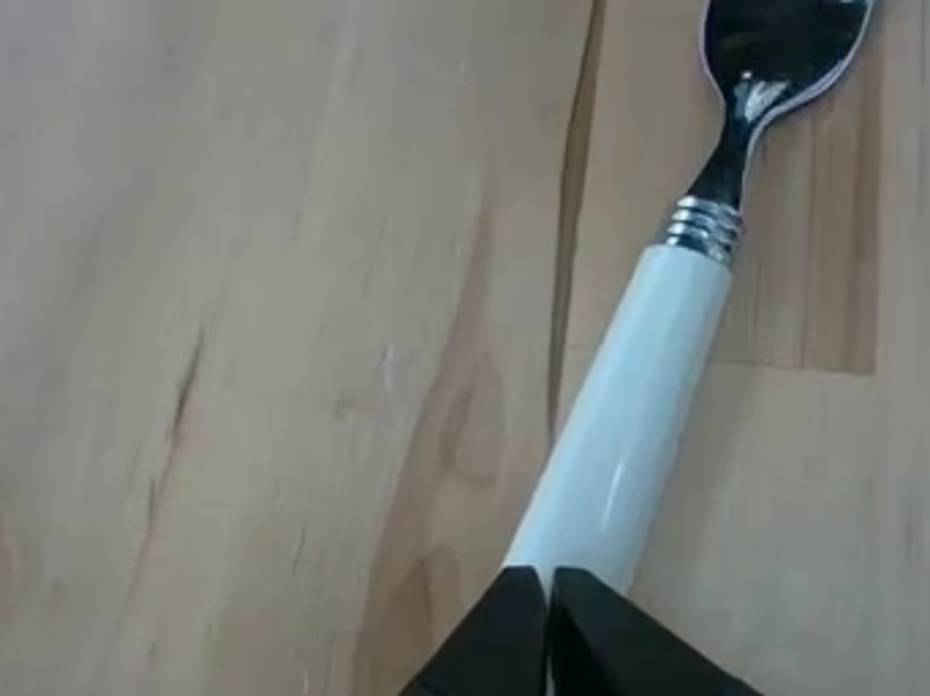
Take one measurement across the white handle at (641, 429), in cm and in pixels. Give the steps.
Physical span ≈ 1.4 cm
Endpoints: (578, 401), (677, 445)
Apparent span = sqrt((677 - 578)^2 + (445 - 401)^2) = 108 px
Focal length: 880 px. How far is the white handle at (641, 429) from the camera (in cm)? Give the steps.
Depth = focal length * physical span / apparent span = 880 * 1.4 / 108 = 11.4 cm
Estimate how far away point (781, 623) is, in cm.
11.5
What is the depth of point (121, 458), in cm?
13.1
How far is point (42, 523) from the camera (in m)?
0.13
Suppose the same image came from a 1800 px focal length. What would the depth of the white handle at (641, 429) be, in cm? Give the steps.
Depth = focal length * physical span / apparent span = 1800 * 1.4 / 108 = 23.3 cm
